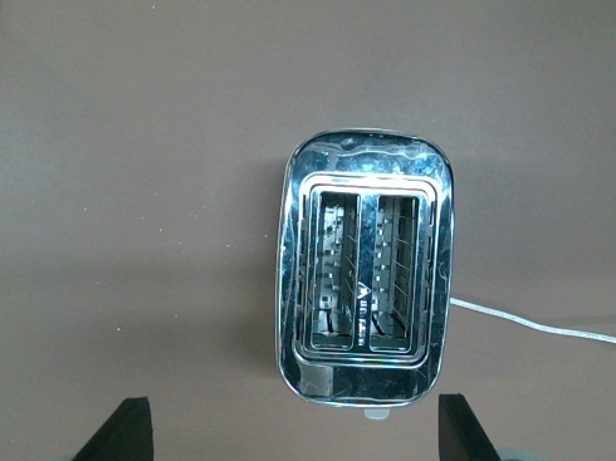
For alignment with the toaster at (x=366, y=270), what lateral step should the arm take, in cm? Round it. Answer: right by 5
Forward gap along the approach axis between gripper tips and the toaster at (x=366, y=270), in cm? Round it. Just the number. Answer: 27
